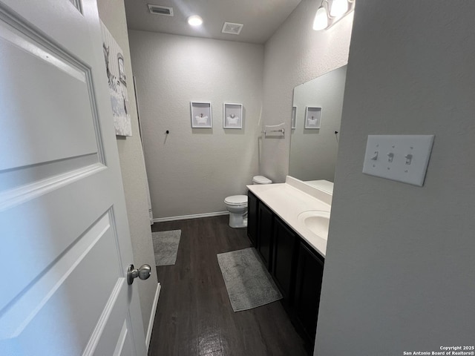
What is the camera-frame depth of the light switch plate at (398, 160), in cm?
51.0
